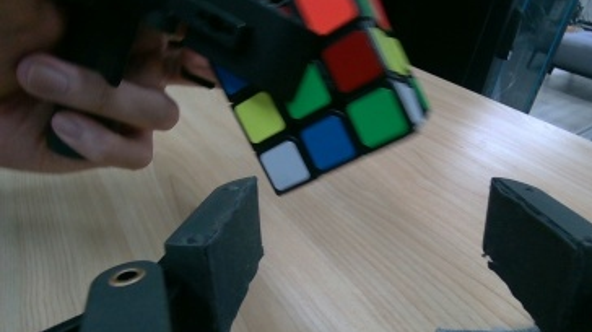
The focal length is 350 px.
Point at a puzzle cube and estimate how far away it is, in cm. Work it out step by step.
Pixel: (358, 106)
Opposite edges: (236, 118), (398, 41)
Apparent size = sqrt((398 - 236)^2 + (118 - 41)^2) = 179 px
Actual size ≈ 6.1 cm
Distance = focal length * actual size / apparent size = 350 * 6.1 / 179 = 11.9 cm
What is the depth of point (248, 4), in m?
0.102
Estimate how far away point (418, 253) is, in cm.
24.9
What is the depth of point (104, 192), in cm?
26.3
